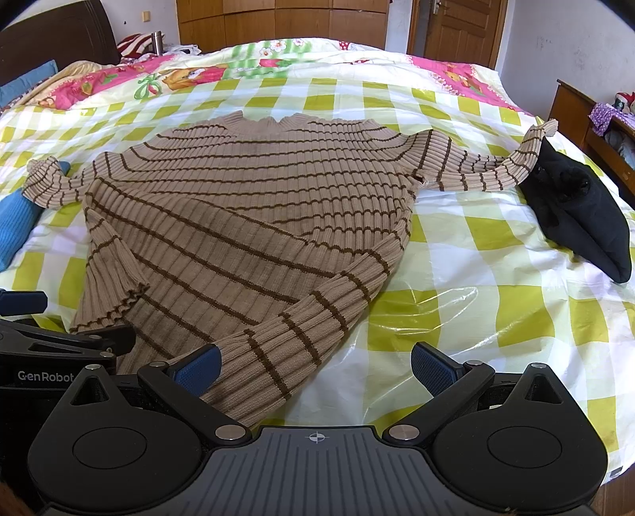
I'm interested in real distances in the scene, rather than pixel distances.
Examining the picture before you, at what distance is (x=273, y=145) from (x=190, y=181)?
0.12 metres

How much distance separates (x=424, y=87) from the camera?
0.55 meters

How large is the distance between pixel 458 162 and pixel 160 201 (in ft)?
1.16

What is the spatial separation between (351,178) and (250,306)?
19.2 centimetres

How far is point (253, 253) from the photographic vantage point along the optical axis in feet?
0.78

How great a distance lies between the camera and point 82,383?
62 mm

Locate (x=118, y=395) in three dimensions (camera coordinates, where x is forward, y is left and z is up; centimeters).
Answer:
(6.0, 5.3, -3.2)

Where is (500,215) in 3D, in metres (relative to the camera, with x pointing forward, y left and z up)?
(0.297, -0.215, 0.071)

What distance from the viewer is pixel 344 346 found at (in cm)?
20.3

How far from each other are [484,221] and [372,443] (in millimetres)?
309

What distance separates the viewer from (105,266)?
22.1 centimetres

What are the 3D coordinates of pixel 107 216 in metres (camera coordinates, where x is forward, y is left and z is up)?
(0.257, 0.228, 0.064)

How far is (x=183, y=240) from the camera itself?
9.67 inches

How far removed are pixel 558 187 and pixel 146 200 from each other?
0.48 metres

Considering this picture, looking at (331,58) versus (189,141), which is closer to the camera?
(189,141)

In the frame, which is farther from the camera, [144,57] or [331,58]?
[144,57]

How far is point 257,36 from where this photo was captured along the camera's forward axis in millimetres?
1677

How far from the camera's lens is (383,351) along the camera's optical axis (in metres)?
0.20

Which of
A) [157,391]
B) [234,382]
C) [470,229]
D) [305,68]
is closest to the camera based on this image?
[157,391]

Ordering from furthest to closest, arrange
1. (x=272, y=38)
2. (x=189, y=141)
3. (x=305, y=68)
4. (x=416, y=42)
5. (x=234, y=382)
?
(x=416, y=42)
(x=272, y=38)
(x=305, y=68)
(x=189, y=141)
(x=234, y=382)

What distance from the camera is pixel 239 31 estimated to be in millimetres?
1639

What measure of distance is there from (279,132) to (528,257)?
37.1 centimetres

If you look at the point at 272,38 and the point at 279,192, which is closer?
the point at 279,192
